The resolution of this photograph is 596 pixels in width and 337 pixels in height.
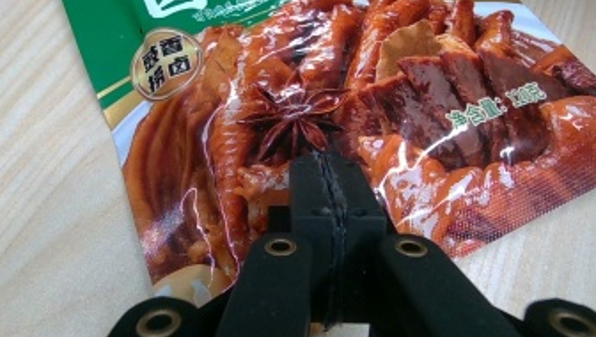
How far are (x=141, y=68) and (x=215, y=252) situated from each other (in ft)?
0.215

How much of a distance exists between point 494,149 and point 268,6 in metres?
0.088

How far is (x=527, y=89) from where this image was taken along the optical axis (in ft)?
0.436

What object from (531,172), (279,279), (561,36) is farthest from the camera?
(561,36)

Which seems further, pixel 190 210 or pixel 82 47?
pixel 82 47

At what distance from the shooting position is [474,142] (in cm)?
12.0

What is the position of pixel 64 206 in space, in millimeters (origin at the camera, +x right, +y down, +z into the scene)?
(-68, 11, 110)

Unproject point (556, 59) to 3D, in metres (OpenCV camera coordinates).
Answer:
(0.093, -0.040, 0.140)

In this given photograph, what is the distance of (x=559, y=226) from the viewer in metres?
0.121

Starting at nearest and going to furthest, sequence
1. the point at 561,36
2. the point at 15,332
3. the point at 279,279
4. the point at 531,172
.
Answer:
the point at 279,279, the point at 15,332, the point at 531,172, the point at 561,36

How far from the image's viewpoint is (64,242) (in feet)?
0.350

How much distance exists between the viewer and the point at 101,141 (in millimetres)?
119

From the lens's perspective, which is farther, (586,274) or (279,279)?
(586,274)

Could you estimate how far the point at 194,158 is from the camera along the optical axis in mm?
110

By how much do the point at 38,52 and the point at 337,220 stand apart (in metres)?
0.124

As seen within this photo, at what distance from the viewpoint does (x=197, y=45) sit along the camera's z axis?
0.123 m

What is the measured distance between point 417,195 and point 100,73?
10.8 cm

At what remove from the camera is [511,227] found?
4.55 inches

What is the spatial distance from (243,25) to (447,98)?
7.1cm

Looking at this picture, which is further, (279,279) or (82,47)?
(82,47)

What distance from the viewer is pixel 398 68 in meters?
0.126

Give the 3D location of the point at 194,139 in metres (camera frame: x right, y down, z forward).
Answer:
(-0.030, -0.009, 0.112)

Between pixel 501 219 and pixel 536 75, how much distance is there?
58mm
